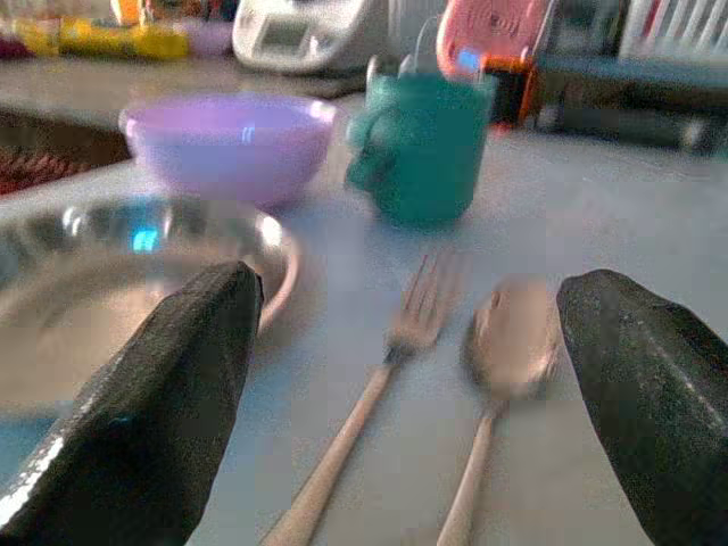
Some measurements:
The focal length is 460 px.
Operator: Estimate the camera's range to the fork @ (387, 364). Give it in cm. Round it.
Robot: The fork @ (387, 364) sits about 19 cm away.
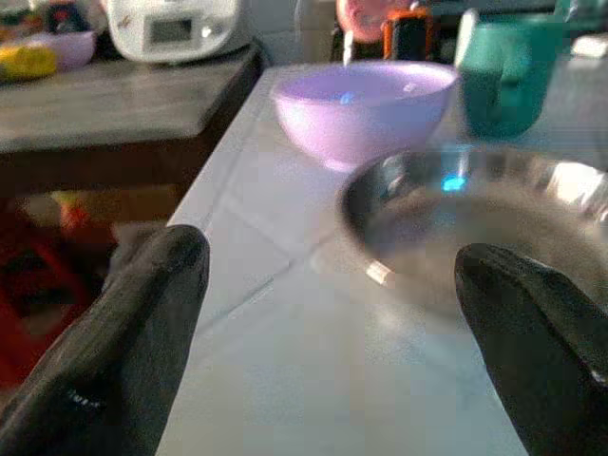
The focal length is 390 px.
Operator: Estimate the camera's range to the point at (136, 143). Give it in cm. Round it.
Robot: The point at (136, 143) sits about 49 cm away.
